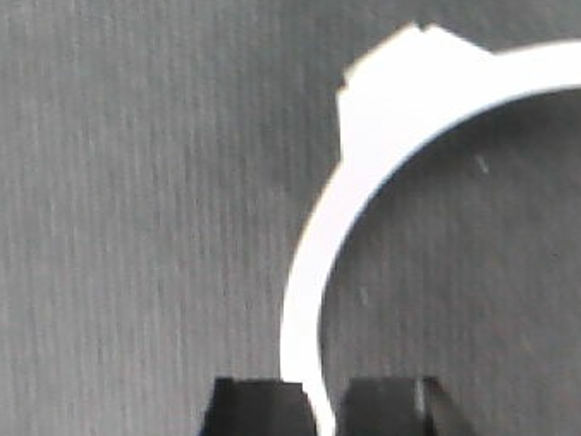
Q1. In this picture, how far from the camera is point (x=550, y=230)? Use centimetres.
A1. 18.5 centimetres

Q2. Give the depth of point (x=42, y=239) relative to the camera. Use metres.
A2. 0.202 metres

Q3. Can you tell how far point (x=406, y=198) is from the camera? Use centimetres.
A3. 18.9 centimetres

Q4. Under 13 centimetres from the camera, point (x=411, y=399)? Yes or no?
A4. yes

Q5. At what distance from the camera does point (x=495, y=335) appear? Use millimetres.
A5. 190 millimetres

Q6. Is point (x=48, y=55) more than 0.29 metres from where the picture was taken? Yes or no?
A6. no

